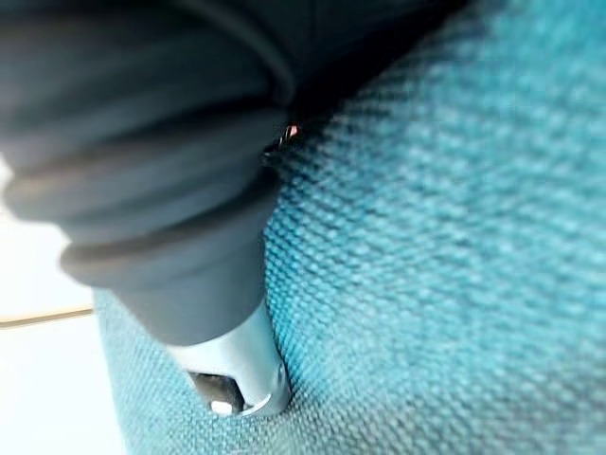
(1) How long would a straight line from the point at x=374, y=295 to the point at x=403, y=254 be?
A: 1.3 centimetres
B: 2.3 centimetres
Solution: A
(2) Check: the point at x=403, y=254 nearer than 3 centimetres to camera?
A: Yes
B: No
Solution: B
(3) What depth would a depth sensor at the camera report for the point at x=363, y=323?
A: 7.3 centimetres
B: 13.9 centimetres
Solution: A
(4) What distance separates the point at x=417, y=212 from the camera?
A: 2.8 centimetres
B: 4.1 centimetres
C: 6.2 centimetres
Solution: C
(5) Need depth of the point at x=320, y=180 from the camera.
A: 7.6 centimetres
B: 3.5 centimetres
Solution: A
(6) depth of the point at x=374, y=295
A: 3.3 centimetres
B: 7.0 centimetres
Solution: B
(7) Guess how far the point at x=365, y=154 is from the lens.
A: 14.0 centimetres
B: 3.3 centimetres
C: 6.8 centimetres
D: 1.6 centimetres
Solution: C
